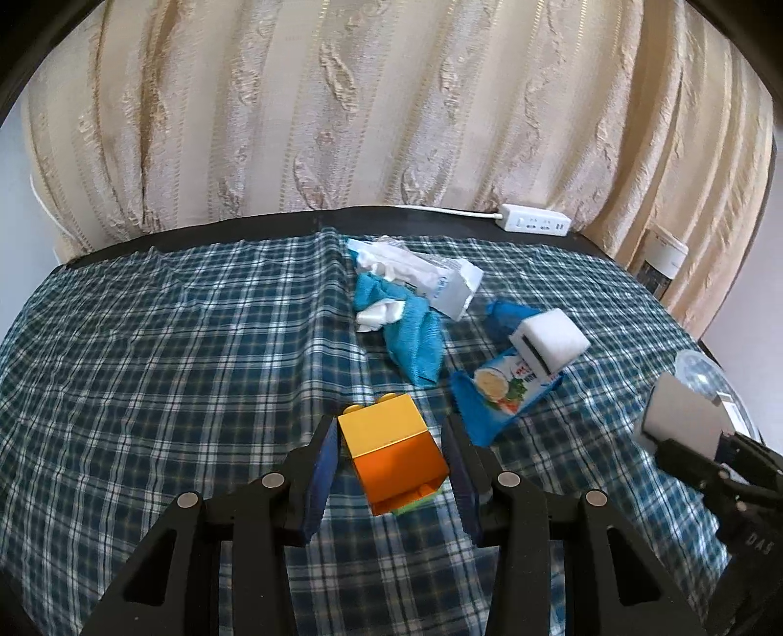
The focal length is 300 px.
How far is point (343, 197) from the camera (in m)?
0.434
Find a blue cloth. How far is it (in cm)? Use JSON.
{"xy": [414, 338], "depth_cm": 19.5}
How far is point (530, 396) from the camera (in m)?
0.196
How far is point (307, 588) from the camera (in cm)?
10.8
